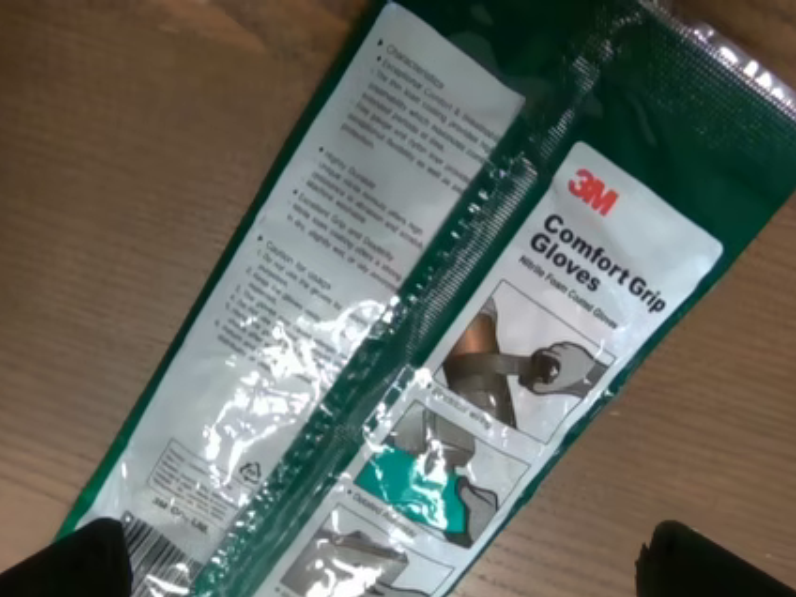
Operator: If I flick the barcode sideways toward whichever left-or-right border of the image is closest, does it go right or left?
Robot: left
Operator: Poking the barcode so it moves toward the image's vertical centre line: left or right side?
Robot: left
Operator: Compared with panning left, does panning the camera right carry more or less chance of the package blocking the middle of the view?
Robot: more
